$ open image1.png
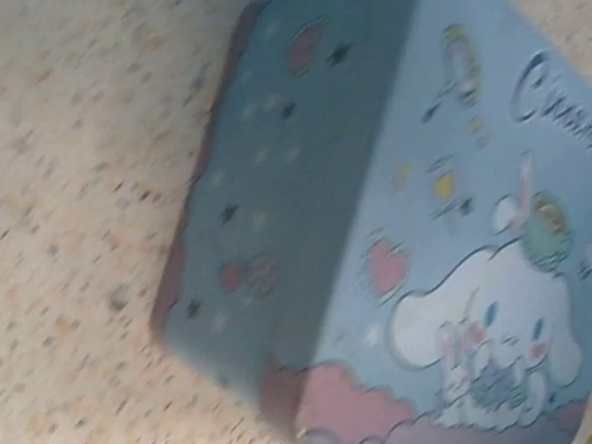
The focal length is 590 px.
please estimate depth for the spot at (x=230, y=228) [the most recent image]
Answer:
Looks like 0.170m.
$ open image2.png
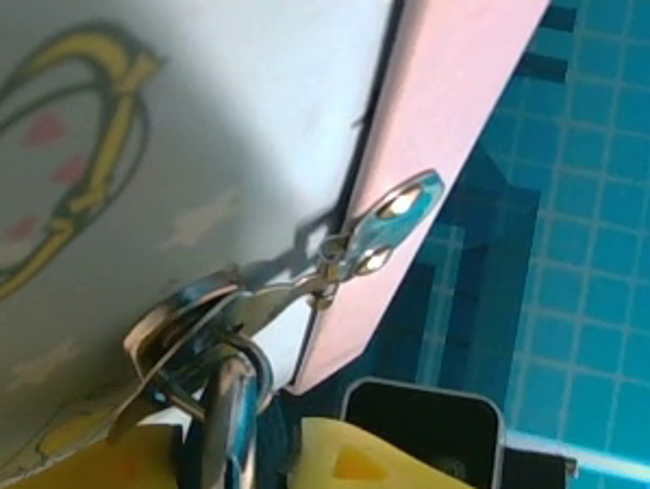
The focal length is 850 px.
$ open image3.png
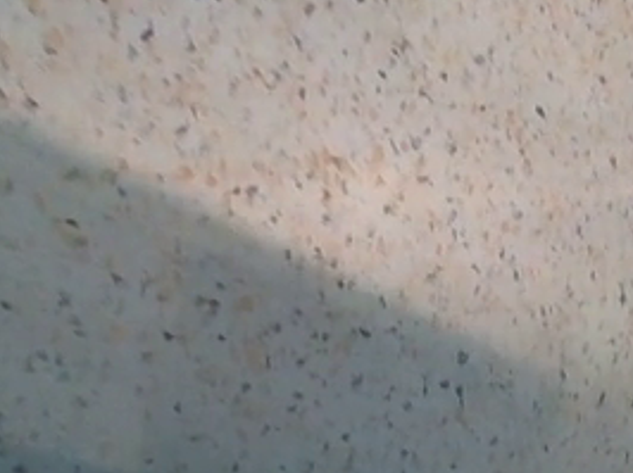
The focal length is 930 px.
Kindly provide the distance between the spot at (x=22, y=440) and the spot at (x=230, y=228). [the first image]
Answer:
~0.087m
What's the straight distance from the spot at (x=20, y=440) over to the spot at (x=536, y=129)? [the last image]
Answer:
Around 0.163m.
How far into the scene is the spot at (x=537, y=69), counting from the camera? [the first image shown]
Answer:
About 0.177m from the camera.
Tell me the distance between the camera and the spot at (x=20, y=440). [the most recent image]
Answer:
I'd say 0.158m.
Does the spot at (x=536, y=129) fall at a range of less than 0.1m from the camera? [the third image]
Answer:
no
